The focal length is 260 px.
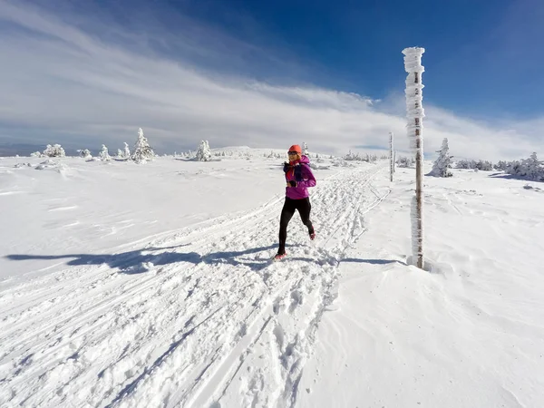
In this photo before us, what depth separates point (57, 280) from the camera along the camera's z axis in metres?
4.39

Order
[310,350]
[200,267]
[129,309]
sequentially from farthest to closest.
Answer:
[200,267] > [129,309] > [310,350]

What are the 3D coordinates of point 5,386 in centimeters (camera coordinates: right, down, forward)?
(-253, 174, 243)

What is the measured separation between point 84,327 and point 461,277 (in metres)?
5.60

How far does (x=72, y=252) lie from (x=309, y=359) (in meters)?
5.53

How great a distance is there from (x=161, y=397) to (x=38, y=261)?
4.53 m

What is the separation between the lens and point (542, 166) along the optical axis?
26.6 meters

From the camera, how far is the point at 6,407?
2.25m

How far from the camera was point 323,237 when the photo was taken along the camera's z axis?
663cm

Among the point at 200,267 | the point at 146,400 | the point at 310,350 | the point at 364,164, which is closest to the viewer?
the point at 146,400

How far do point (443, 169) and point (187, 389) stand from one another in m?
38.9

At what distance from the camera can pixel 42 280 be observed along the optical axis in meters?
4.36

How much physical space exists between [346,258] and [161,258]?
12.5 feet

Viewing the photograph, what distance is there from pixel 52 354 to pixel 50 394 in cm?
61

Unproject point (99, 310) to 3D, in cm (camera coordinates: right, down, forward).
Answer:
(-245, 151, 363)

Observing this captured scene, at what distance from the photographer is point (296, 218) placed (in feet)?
28.5

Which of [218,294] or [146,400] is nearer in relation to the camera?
[146,400]

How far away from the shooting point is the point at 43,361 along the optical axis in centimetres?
276

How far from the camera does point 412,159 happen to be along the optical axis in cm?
415

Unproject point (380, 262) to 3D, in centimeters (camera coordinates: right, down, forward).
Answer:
(206, 111, 486)

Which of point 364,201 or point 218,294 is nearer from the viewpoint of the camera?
point 218,294

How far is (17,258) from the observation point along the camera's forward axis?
5102 millimetres

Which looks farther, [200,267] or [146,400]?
[200,267]
